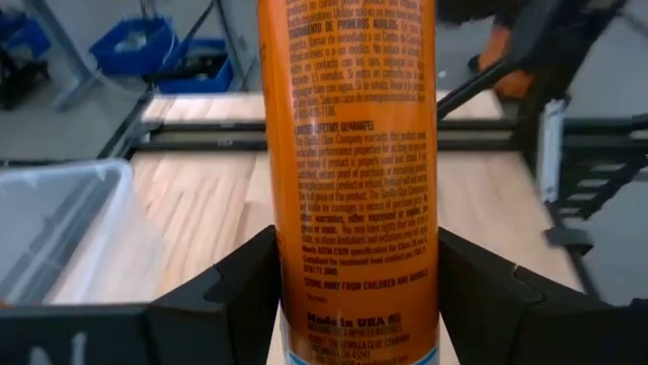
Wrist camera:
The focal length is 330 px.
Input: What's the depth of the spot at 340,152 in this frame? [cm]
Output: 7.4
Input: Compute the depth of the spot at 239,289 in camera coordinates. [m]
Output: 0.064
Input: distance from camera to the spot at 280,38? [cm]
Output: 7.7
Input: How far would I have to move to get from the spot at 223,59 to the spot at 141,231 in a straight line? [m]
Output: 2.084
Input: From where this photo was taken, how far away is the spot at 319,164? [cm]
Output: 7.5
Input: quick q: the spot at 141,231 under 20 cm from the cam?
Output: no
